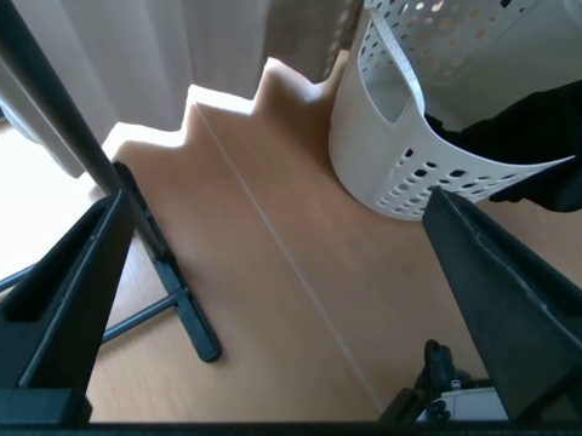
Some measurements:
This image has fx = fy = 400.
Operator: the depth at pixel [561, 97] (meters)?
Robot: 0.567 meters
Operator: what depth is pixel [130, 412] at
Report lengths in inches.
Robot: 24.8 inches
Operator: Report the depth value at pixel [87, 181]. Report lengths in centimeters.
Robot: 74.2 centimeters
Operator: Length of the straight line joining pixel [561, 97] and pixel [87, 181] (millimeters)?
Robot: 787 millimeters
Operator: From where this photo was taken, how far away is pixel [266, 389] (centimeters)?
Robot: 67.4 centimeters
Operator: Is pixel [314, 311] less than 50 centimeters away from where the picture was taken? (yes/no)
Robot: no
